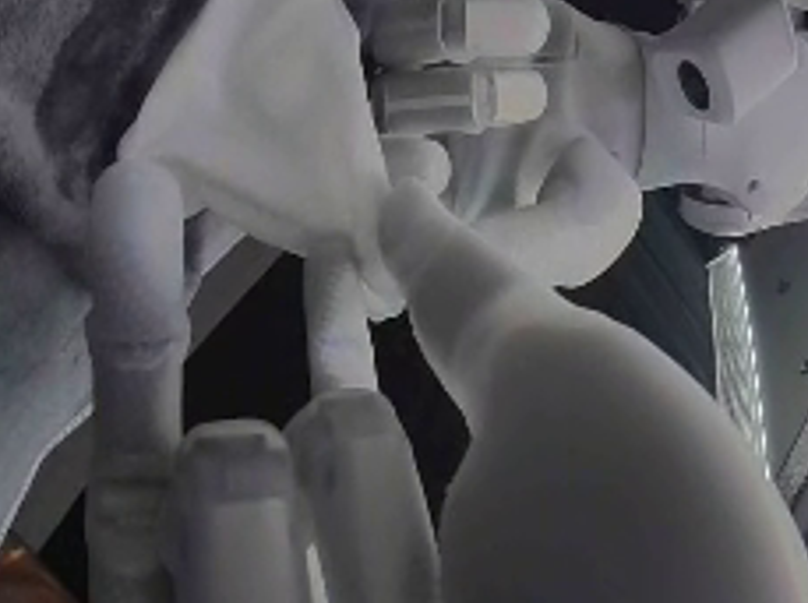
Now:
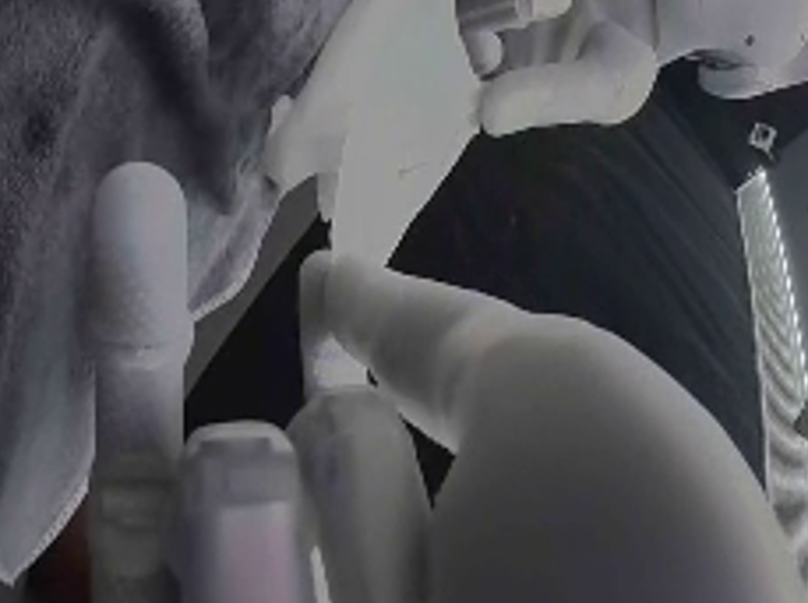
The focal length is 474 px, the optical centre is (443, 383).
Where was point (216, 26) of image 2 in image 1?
[71, 125]
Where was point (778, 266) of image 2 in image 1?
[744, 343]
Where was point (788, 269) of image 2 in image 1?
[754, 348]
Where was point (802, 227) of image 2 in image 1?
[770, 308]
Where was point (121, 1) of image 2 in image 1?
out of view
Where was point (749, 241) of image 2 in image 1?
[717, 317]
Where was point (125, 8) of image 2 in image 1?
out of view
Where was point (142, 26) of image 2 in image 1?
out of view
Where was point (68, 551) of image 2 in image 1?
out of view
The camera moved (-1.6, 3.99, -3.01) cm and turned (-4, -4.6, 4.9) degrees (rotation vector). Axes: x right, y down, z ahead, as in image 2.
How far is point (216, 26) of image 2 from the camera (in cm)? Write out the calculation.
In image 1: (71, 125)
Lens distortion: too large to triangulate
Depth ≈ 12.1 cm
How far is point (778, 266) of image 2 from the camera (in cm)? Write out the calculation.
In image 1: (744, 343)
Lens distortion: too large to triangulate
Depth ≈ 192.7 cm
